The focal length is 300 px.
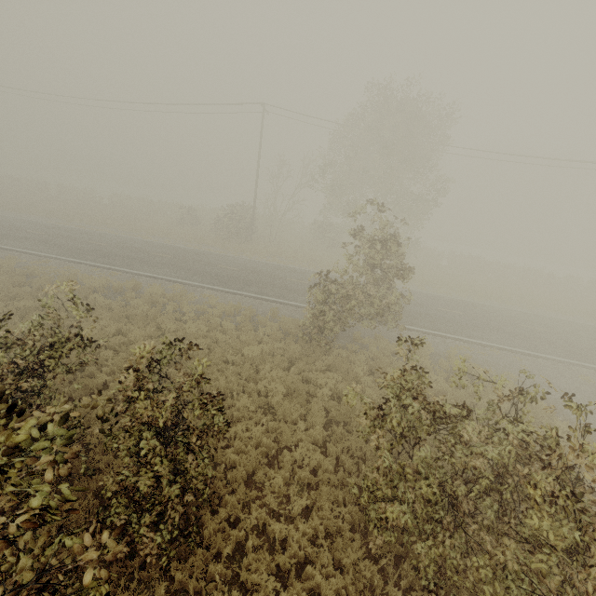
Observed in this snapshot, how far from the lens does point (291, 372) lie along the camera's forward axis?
36.3ft

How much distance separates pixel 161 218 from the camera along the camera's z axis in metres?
34.7

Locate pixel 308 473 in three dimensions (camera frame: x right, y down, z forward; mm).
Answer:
(262, 4296, 7293)

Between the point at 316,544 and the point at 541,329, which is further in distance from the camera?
the point at 541,329

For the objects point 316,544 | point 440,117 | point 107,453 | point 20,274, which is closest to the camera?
point 316,544

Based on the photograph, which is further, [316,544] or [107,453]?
[107,453]

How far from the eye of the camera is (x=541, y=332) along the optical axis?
17719 millimetres

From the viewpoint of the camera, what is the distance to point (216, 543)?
5773 mm

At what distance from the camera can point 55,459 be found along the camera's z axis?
7.55ft

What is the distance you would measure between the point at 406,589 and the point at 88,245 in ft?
80.9

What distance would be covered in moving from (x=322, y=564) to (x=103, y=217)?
1344 inches

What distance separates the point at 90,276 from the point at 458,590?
19586mm

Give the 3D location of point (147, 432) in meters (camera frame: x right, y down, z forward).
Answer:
(-2.36, 2.11, 4.67)

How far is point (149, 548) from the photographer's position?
491cm

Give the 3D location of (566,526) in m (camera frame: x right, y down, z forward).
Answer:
(3.00, 2.55, 3.33)

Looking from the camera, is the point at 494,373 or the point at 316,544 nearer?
the point at 316,544

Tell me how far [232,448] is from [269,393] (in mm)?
2150

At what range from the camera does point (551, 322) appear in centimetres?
1978

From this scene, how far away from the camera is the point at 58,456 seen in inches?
91.2

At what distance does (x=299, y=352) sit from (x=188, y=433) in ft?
25.5

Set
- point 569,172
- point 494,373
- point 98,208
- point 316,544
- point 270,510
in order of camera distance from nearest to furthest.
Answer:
1. point 316,544
2. point 270,510
3. point 494,373
4. point 98,208
5. point 569,172

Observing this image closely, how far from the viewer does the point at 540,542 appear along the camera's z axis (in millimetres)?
4363
